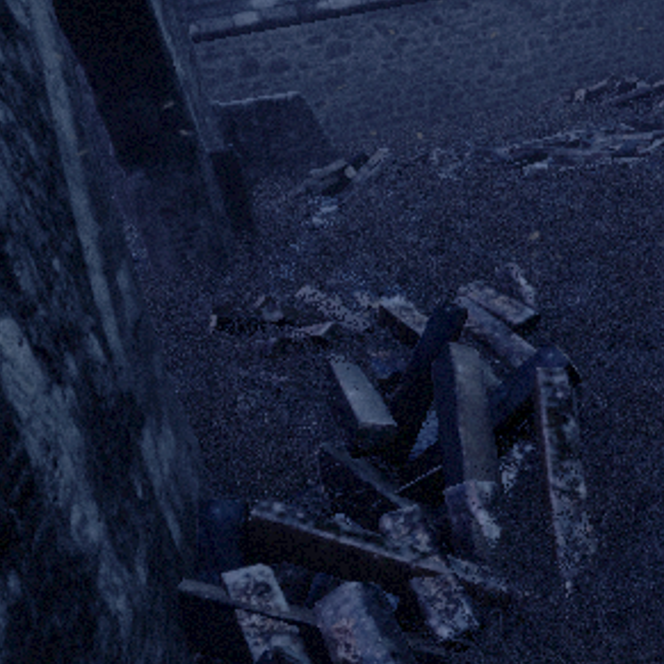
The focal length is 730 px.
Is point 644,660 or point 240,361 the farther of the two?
point 240,361

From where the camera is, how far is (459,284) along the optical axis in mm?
6384

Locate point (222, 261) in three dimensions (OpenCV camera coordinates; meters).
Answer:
(-1.14, -0.77, 8.31)

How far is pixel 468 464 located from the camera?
3.53 metres

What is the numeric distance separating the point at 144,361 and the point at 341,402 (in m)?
1.38

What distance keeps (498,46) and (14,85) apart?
14129 mm

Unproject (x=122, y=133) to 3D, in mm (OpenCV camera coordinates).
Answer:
(-2055, -2003, 7830)

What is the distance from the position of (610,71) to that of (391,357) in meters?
13.4

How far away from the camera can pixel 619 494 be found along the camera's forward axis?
314 centimetres

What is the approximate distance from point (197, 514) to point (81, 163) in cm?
163

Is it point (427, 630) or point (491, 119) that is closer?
point (427, 630)

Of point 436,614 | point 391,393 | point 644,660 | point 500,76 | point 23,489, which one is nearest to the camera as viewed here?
point 23,489

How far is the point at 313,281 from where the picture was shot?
738 cm

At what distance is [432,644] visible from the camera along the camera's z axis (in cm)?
257

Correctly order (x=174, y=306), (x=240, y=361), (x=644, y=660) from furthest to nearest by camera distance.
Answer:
(x=174, y=306)
(x=240, y=361)
(x=644, y=660)

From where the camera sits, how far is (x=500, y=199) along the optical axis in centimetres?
881

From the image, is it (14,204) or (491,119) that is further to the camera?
(491,119)

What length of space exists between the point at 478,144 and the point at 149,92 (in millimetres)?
6943

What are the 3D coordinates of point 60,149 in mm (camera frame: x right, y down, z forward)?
(-1036, -713, 3067)

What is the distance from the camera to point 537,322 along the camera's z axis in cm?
517

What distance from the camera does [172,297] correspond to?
305 inches

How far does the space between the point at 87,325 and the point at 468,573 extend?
1780mm

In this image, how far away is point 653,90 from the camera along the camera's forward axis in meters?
12.9
